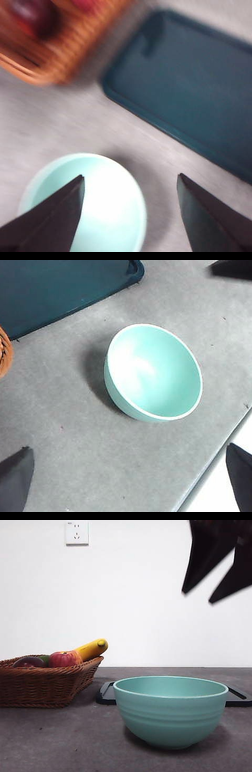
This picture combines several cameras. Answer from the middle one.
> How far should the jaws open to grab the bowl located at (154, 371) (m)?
0.120
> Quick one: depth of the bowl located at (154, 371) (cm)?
42.5
